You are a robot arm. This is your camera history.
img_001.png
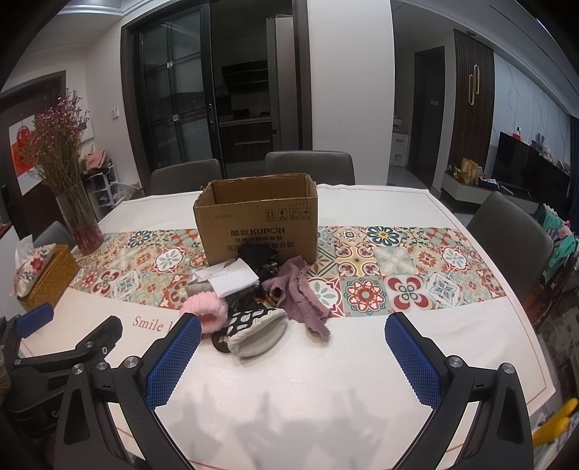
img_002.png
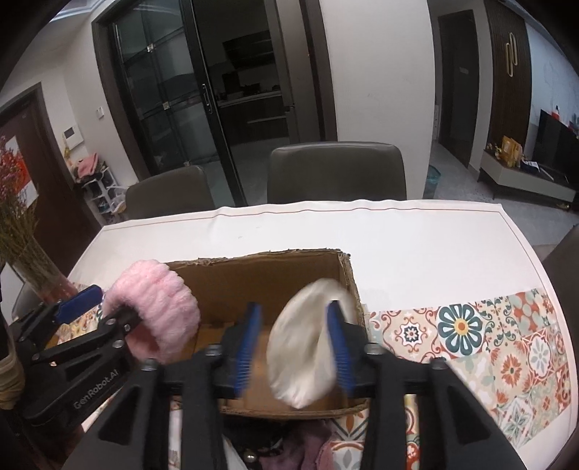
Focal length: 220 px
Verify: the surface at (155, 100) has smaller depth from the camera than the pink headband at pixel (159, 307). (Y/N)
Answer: N.
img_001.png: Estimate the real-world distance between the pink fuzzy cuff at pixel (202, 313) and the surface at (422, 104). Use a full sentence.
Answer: The actual distance between the pink fuzzy cuff at pixel (202, 313) and the surface at (422, 104) is close to 408.4 centimetres.
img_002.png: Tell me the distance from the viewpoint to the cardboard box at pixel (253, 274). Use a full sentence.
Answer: Looking through the camera, the cardboard box at pixel (253, 274) is about 23.9 centimetres away.
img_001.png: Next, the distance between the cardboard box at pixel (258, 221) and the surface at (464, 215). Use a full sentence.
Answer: In the real scene, the cardboard box at pixel (258, 221) and the surface at (464, 215) are separated by 270.4 centimetres, point to point.
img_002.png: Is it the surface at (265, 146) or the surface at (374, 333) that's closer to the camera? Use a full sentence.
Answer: Of the surface at (265, 146) and the surface at (374, 333), nearest the camera position is the surface at (374, 333).
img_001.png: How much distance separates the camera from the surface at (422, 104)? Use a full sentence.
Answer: The camera sees the surface at (422, 104) at a depth of 263.1 centimetres.
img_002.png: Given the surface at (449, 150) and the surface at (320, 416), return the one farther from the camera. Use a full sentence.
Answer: As for the surface at (449, 150) and the surface at (320, 416), the farther away is the surface at (449, 150).
